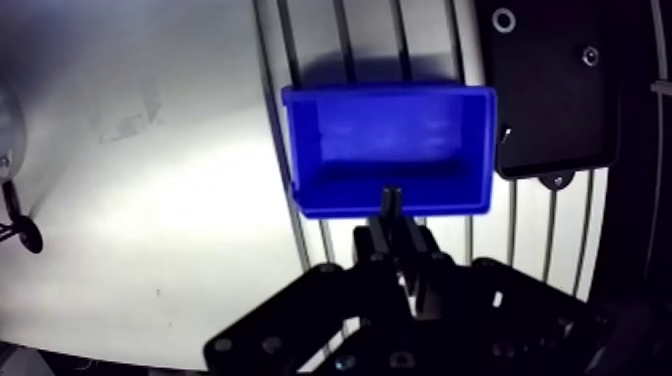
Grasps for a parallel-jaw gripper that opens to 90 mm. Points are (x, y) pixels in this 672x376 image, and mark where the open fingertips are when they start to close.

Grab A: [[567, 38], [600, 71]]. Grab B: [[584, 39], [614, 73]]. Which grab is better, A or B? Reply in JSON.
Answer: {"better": "A", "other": "slips"}

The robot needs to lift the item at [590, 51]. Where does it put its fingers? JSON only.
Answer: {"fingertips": [[584, 35], [584, 74]]}

